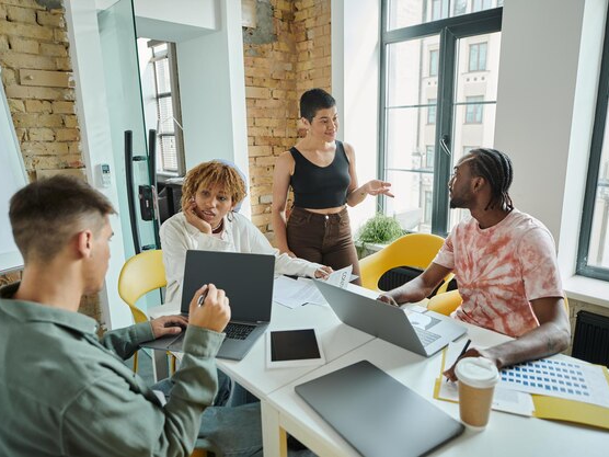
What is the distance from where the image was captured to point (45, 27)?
8.53 feet

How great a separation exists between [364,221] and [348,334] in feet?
7.42

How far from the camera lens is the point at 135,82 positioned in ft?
8.52

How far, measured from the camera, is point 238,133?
3.46 metres

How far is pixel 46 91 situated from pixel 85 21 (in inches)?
18.8

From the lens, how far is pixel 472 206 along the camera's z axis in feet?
5.65

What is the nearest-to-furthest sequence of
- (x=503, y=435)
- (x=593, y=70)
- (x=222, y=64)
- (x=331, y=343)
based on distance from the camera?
1. (x=503, y=435)
2. (x=331, y=343)
3. (x=593, y=70)
4. (x=222, y=64)

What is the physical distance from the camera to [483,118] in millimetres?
2990

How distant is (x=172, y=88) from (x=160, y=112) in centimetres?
68

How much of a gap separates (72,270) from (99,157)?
6.90 feet

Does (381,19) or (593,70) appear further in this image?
(381,19)

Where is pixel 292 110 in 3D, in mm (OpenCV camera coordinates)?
(-100, -1050, 3908)

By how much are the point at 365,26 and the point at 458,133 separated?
1124 mm

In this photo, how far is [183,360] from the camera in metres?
1.05

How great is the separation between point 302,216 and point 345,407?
5.11 feet

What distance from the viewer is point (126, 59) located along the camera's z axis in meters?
2.61

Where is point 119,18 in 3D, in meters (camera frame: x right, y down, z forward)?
(-1.07, -1.22, 2.59)

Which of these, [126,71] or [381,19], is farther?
[381,19]

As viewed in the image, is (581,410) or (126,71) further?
(126,71)

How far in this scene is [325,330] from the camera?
1.53m

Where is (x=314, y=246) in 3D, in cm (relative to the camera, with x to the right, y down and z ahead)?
(6, 10, 256)

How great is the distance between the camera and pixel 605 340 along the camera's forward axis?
224 centimetres

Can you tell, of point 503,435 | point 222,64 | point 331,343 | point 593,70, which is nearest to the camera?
point 503,435
